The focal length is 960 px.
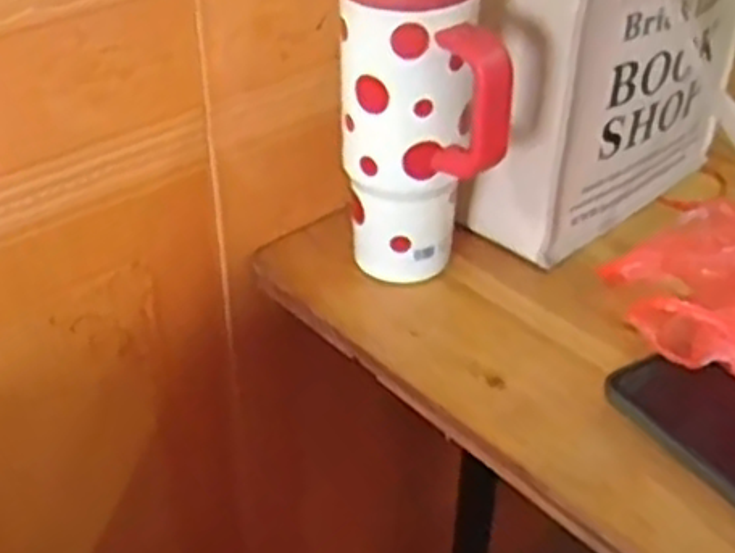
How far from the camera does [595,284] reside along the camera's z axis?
70.6 cm

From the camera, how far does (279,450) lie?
2.929 ft

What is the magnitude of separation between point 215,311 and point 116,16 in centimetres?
24.7

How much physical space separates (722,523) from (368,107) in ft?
1.053

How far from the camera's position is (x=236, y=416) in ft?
2.696

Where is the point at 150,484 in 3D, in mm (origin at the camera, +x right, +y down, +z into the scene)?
(-187, 179, 817)

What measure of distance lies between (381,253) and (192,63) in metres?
0.185

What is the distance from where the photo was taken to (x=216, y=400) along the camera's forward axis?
797 millimetres

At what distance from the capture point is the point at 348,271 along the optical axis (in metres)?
0.714

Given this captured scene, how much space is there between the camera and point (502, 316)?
2.224 ft

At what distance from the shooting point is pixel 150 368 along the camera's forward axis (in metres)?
0.729

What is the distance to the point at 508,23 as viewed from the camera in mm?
657

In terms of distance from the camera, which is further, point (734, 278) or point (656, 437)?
point (734, 278)

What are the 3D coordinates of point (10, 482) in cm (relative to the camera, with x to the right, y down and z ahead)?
(-26.3, 15.2, 69.2)

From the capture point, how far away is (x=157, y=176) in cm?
63.8

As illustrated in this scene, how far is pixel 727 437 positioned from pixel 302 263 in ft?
1.024

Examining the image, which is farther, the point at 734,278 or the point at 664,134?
the point at 664,134

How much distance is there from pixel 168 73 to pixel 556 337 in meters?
0.310

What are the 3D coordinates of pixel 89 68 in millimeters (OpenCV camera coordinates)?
(-164, -123, 565)

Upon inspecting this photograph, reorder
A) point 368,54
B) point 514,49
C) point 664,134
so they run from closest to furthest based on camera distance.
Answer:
point 368,54
point 514,49
point 664,134

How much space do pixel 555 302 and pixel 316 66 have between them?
0.244 m

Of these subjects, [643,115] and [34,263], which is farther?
[643,115]

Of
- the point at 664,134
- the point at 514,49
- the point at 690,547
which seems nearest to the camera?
the point at 690,547
